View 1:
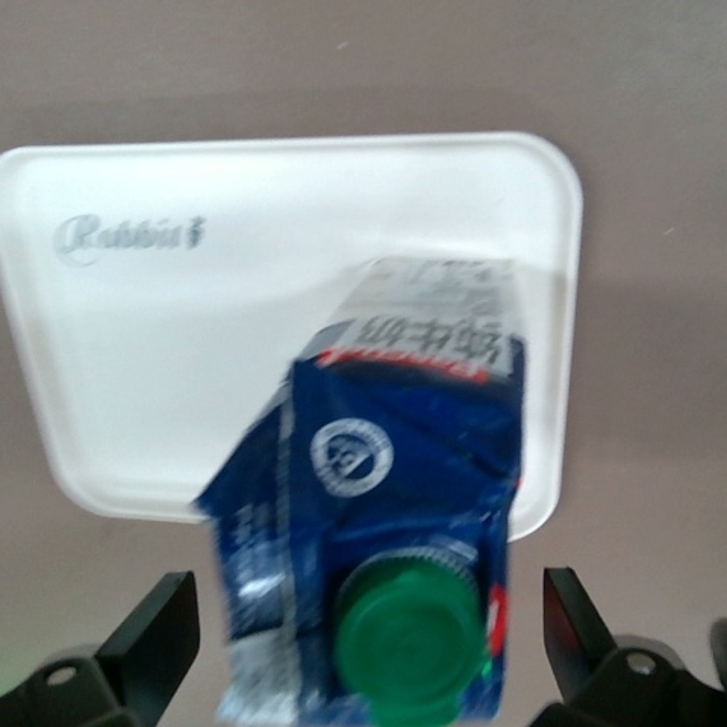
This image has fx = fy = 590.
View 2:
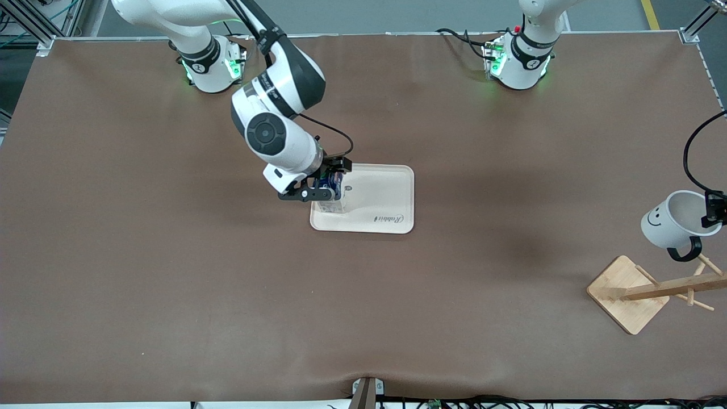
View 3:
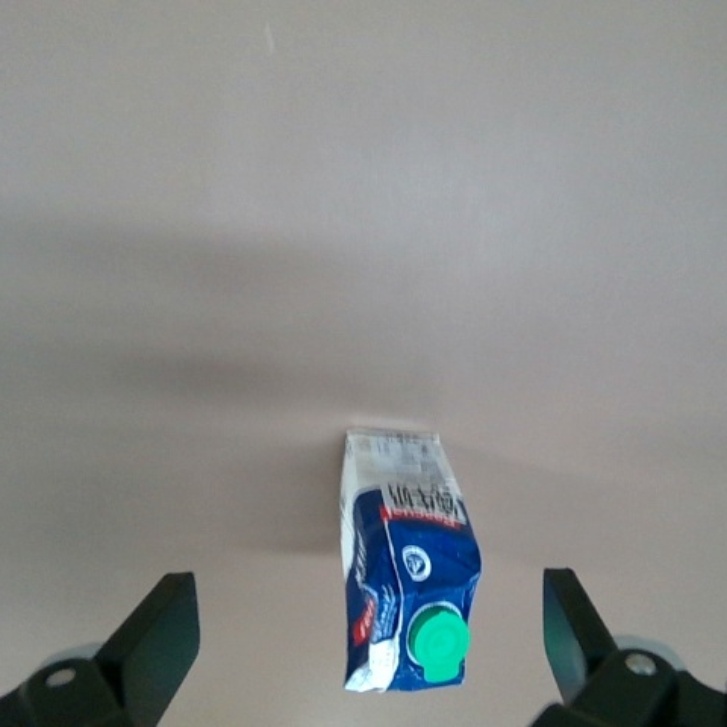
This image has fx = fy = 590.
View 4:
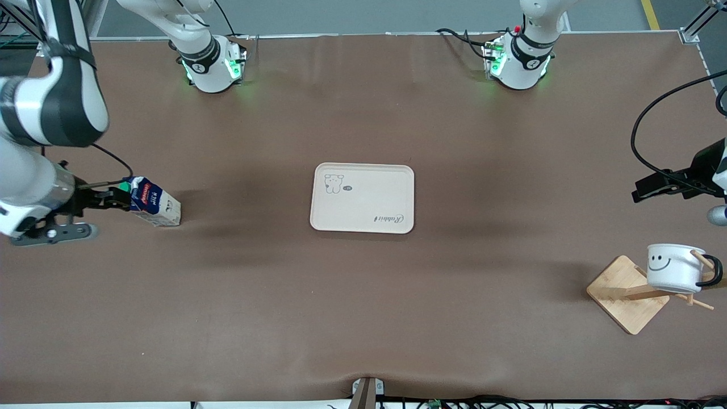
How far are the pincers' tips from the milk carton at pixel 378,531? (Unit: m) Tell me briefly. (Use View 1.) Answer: Roughly 0.053 metres.
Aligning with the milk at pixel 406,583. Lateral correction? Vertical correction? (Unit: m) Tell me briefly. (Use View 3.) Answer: Go 0.010 metres to the right and 0.068 metres down.
